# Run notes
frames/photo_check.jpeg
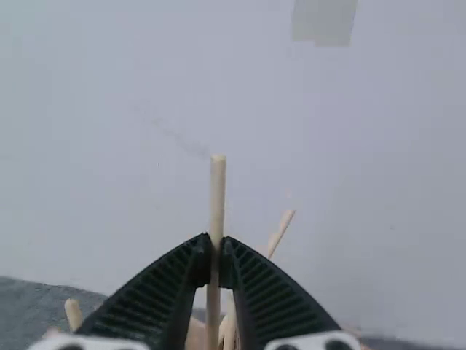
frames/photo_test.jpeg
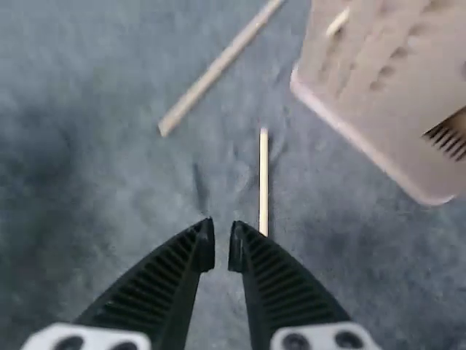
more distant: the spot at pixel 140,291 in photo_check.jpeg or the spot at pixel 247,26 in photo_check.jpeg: spot at pixel 247,26 in photo_check.jpeg
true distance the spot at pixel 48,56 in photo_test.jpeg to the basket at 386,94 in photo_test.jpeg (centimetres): 25.8
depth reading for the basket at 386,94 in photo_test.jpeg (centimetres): 18.2
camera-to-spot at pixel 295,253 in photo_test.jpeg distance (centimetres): 22.1
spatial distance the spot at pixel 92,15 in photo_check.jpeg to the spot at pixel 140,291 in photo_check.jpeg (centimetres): 30.7
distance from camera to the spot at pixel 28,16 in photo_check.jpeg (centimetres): 31.6
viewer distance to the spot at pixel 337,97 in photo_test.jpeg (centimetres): 22.0
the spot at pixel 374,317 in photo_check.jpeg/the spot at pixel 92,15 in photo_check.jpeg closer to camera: spot at pixel 92,15 in photo_check.jpeg
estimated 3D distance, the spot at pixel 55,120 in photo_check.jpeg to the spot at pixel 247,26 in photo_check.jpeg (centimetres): 23.4
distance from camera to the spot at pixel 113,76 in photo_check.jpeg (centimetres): 33.6
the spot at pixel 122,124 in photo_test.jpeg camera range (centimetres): 24.8
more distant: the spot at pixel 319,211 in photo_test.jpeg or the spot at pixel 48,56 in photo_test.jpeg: spot at pixel 48,56 in photo_test.jpeg
